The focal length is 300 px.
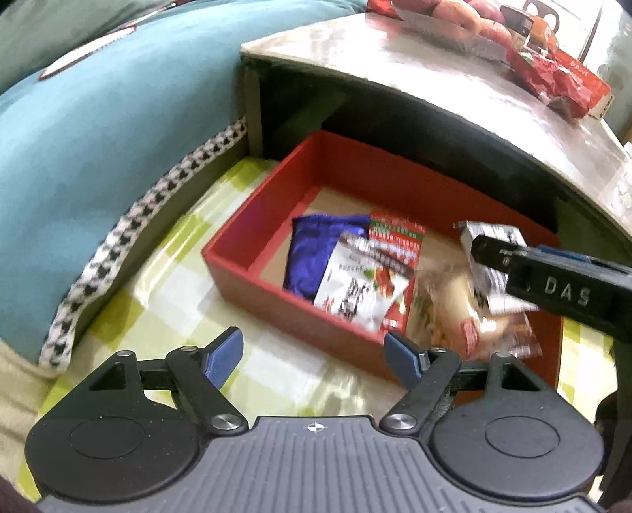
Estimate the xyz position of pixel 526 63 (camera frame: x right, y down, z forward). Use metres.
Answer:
(0.312, -0.302, 0.271)

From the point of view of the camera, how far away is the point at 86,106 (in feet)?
0.53

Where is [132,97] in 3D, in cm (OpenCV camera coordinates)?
(-15.3, -14.2, 18.2)

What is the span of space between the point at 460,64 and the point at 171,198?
393 mm

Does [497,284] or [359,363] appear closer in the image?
[497,284]

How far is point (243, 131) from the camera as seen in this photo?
12.45 inches

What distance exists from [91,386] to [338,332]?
0.15 meters

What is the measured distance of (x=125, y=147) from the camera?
185mm

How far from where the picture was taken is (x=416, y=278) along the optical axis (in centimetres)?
24.6

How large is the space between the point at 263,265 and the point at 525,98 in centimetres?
39.6

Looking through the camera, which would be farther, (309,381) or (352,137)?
(352,137)

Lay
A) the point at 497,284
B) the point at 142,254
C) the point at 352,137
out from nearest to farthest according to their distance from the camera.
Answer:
the point at 497,284 < the point at 142,254 < the point at 352,137

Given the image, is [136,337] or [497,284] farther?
[136,337]

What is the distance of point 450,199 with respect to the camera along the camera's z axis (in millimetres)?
272

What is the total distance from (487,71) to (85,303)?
53.7cm

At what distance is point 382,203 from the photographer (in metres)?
0.32

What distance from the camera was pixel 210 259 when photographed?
196 millimetres

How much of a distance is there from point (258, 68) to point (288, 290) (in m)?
0.23

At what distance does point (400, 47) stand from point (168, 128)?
0.29 m

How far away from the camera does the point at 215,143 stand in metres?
0.28

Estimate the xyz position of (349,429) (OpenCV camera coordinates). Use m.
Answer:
(0.008, 0.036, 0.059)

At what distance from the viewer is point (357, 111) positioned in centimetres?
25.3

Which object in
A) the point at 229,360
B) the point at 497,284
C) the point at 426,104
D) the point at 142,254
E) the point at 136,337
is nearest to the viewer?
the point at 229,360
